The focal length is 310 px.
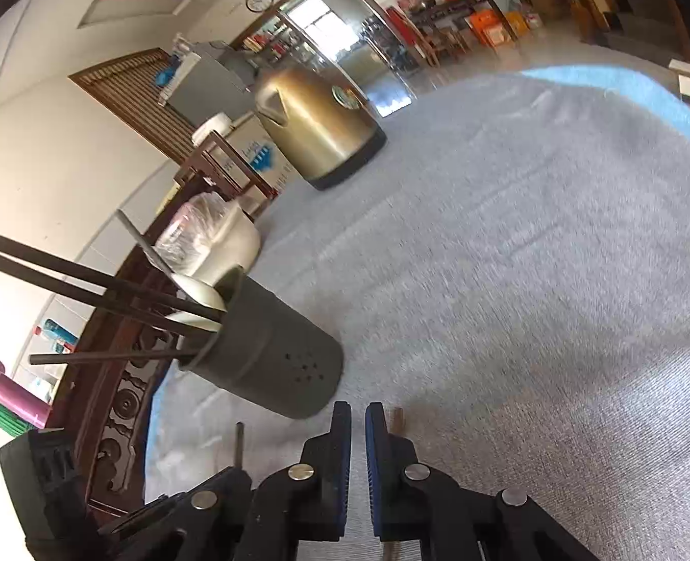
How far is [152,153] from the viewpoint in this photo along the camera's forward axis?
2.032m

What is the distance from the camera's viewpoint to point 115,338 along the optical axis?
0.496m

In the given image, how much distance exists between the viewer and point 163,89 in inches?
87.01

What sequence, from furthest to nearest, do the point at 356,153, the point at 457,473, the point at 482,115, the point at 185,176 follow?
the point at 185,176, the point at 356,153, the point at 482,115, the point at 457,473

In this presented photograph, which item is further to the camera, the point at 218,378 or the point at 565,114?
the point at 565,114

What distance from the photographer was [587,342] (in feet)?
0.398

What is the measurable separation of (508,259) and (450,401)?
0.100 metres

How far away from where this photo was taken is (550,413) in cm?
11.5

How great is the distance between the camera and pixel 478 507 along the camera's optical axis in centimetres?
5.8

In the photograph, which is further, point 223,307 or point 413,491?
point 223,307

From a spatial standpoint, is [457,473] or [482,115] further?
[482,115]

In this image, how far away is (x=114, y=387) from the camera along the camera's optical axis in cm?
45.0

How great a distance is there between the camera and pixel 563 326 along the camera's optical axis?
13.6 cm

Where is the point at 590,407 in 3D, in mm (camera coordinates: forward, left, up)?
(102, -113, -53)

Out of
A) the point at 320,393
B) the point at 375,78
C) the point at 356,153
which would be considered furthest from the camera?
the point at 375,78

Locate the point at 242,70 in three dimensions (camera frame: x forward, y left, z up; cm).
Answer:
(240.7, 97.0, 204.6)

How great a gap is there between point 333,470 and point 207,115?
10.384 ft

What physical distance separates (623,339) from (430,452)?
11.9cm

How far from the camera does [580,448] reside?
0.310 ft

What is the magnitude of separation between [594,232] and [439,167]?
7.63 inches

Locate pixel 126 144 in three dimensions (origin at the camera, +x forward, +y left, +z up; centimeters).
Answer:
(183.1, 166.9, 112.6)

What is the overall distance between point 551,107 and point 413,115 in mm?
262

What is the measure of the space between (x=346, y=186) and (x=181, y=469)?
44.3 centimetres
